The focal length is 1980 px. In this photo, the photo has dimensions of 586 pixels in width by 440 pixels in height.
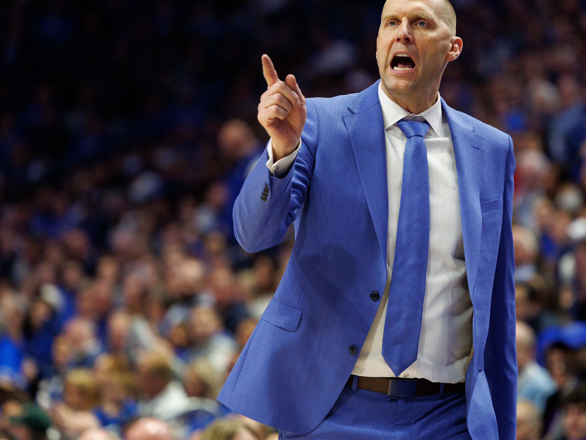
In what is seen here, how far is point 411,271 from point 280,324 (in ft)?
1.08

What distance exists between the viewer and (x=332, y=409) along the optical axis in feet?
14.6

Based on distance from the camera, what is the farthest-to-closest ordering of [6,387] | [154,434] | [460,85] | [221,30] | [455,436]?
[221,30] → [460,85] → [6,387] → [154,434] → [455,436]

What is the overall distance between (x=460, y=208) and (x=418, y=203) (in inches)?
6.2

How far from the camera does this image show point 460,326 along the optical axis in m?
4.64

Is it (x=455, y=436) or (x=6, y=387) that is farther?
(x=6, y=387)

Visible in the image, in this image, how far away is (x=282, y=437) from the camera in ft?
15.1

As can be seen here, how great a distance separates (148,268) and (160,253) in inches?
75.2

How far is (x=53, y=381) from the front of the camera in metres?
16.5

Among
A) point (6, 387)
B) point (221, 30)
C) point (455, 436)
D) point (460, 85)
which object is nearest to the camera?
point (455, 436)

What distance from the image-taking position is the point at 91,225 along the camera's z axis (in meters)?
22.5

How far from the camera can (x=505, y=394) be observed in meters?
4.88

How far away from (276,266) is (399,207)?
445 inches

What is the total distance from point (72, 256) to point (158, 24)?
25.7ft

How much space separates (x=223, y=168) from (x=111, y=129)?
18.9 feet

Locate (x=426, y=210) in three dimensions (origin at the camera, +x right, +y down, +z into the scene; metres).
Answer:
(0.31, -0.02, 4.54)

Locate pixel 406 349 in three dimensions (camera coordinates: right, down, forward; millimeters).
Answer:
(253, 288, 4393)

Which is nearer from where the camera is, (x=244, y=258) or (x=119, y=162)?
(x=244, y=258)

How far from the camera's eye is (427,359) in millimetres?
4486

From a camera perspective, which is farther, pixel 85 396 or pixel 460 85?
pixel 460 85

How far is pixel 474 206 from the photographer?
15.3 ft

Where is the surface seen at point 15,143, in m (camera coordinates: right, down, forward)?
(-3.59, -0.99, 25.74)

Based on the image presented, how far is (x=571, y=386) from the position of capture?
10.5 m
